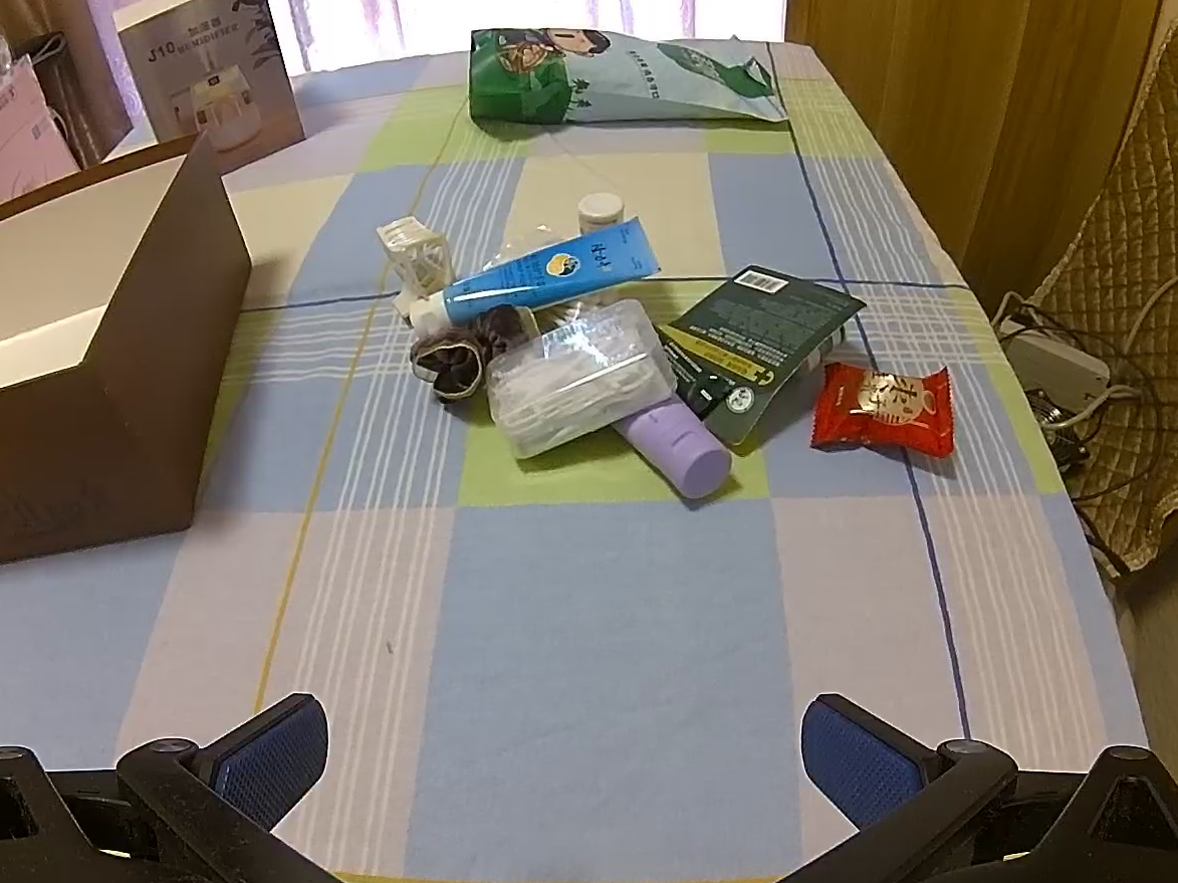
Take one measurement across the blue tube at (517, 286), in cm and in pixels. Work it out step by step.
Real span ≈ 14.4 cm
Opposite edges: (411, 321), (648, 245)
Span in pixels = √((648 − 411)² + (321 − 245)²) = 249 px
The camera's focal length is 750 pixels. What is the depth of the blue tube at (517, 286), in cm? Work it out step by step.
Depth = focal length × real span ÷ span in pixels = 750 × 14.4 ÷ 249 = 43.4 cm
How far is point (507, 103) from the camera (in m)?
0.572
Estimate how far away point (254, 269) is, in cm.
51.2
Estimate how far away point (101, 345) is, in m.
0.284
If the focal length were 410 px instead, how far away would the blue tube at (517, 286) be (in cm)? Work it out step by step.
Depth = focal length × real span ÷ span in pixels = 410 × 14.4 ÷ 249 = 23.7 cm
